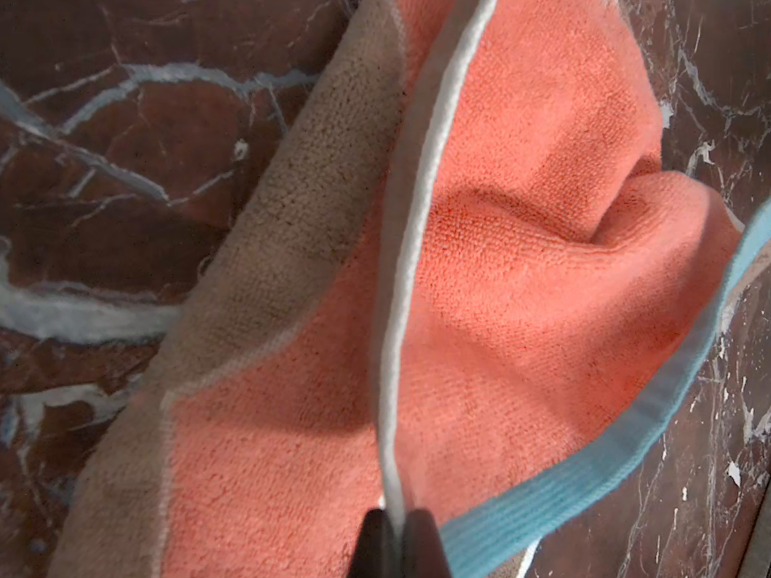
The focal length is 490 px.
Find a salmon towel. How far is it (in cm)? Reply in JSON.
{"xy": [447, 324], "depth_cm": 13.6}
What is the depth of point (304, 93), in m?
0.134
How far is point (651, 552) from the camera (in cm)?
27.2
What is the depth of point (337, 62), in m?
0.127
